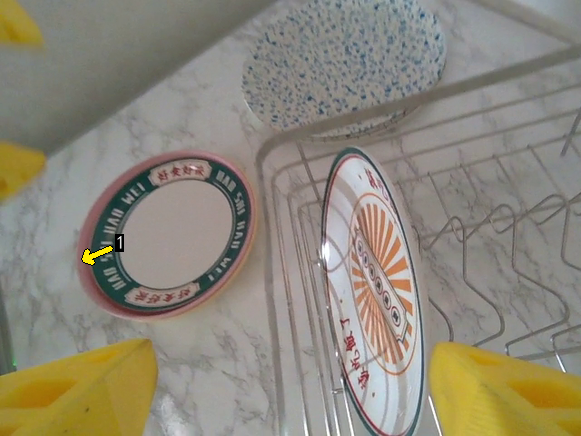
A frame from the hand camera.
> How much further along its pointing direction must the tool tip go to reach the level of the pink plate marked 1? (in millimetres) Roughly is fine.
254 mm
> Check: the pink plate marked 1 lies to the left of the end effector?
yes
